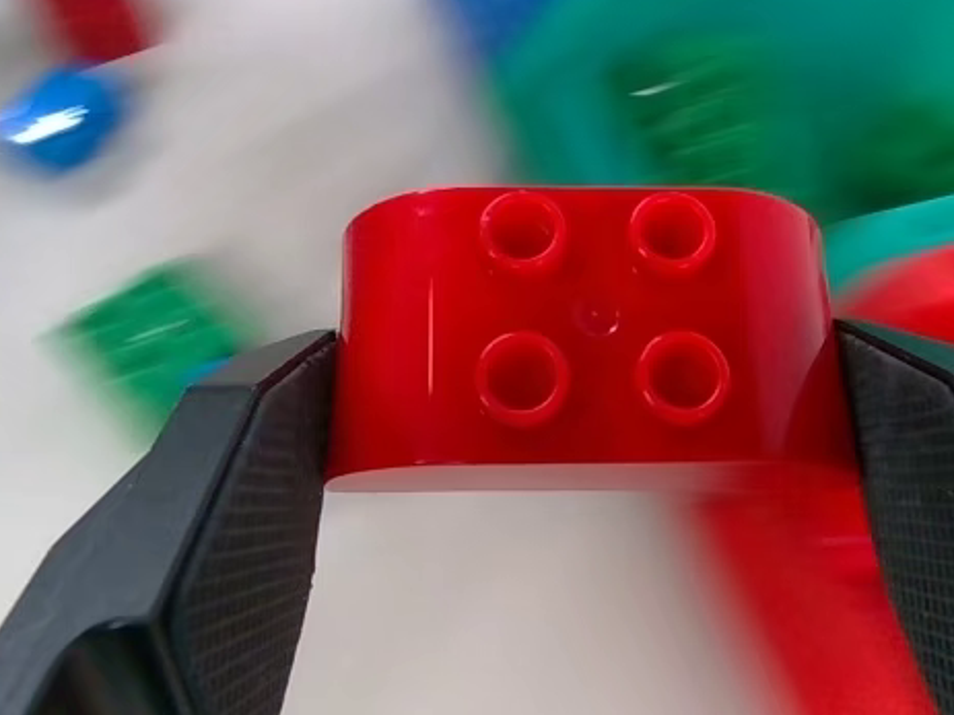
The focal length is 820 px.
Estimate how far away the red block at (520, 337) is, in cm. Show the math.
Physical span ≈ 5.7 cm
Edges: (341, 337), (827, 337)
Span in the image = 827 - 341 = 486 px
Distance = focal length * physical span / span in the image = 820 * 5.7 / 486 = 9.6 cm
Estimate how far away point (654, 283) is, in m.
0.090
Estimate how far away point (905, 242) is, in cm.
15.3
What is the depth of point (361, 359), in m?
0.094
